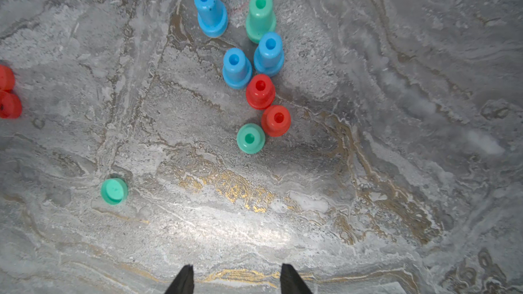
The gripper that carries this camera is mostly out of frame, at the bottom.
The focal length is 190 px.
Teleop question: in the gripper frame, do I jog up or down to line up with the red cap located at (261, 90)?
In the gripper frame, pointing straight at the red cap located at (261, 90) requires the gripper to move up.

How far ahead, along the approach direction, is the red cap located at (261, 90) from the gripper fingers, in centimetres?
That'd be 9.5 cm.

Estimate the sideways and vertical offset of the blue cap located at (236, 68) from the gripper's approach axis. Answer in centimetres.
Move the gripper 0.3 cm left and 8.5 cm up.

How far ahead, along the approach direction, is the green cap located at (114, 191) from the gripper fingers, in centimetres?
That'd be 11.0 cm.

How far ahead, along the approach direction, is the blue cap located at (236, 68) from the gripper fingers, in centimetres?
That'd be 10.0 cm.

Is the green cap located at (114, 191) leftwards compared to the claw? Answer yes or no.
yes

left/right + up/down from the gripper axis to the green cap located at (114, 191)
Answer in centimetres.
You'd move 13.4 cm left and 2.6 cm down.

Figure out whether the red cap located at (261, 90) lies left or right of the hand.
For the red cap located at (261, 90), it's right.

